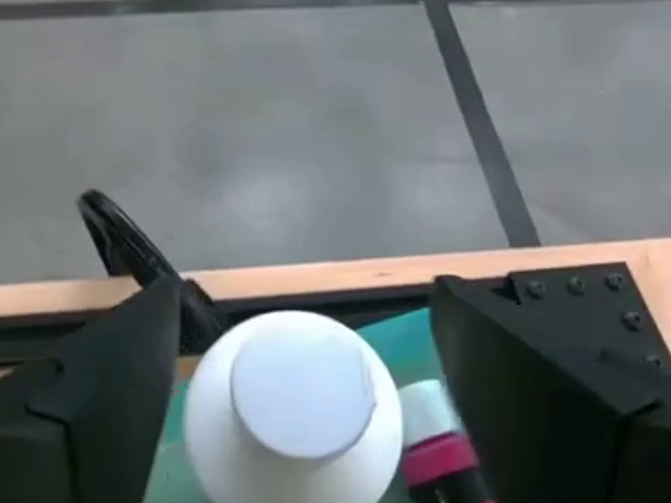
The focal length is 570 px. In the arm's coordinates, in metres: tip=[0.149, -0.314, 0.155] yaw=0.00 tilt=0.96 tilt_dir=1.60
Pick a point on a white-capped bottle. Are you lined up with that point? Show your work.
White-capped bottle: pixel (295, 395)
Spot straight below the gripper: (315, 307)
Error right in the image ≈ -0.005 m
Error up in the image ≈ -0.018 m
Image right, in the arm's axes = (cos(yaw), sin(yaw)) = (cos(0.00), sin(0.00)) = (1.000, 0.000)
Image up, in the arm's axes = (-sin(yaw), cos(yaw)) = (0.000, 1.000)
Move = error right * image right + error up * image up = -0.005 * (1.000, 0.000) + (-0.018) * (0.000, 1.000) = (-0.005, -0.018) m
Target = tip + move = (0.149, -0.314) + (-0.005, -0.018) = (0.144, -0.332) m
Distance to move = sqrt((-0.005)^2 + (-0.018)^2) = 0.019 m
Lined up (within 0.02 m)? 0.019 < 0.02, so yes
